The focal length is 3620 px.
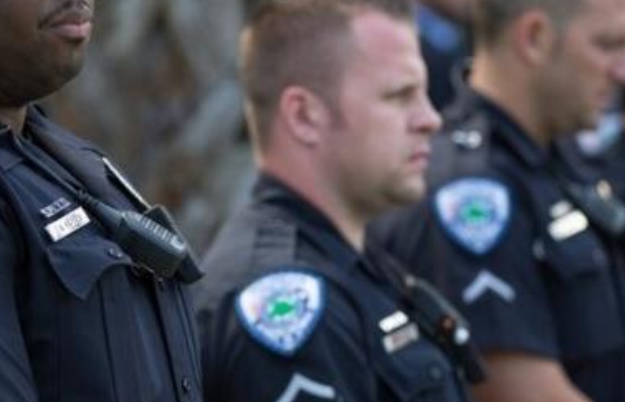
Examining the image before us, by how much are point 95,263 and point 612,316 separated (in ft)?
13.0

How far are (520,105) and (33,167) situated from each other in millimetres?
4116

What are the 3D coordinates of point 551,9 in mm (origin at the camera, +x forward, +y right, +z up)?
(9320, 614, 493)

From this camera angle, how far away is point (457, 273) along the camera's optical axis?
27.9 feet

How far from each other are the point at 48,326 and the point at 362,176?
2.88m

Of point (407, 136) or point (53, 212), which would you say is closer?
point (53, 212)

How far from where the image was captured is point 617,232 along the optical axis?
916 cm

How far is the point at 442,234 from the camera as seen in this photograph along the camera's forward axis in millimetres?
8611

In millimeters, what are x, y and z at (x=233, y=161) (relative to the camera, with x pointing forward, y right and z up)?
(10634, -230, 116)

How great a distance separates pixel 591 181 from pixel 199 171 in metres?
1.45

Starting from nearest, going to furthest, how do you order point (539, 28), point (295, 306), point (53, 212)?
point (53, 212), point (295, 306), point (539, 28)

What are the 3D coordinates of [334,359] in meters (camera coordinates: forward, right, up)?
(7.20, 0.04, -0.32)

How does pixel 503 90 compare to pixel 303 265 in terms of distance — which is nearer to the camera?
pixel 303 265

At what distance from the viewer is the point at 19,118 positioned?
17.8ft

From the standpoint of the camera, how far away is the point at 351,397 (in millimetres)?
7144

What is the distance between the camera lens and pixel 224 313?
7.31m

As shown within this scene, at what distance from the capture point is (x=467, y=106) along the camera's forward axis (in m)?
9.31

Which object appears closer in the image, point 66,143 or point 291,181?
point 66,143

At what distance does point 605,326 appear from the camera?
8836 mm

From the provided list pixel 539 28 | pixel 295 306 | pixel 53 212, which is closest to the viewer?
pixel 53 212

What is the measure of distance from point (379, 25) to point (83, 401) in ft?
10.3

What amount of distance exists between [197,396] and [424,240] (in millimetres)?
3182

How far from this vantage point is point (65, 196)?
5243 millimetres
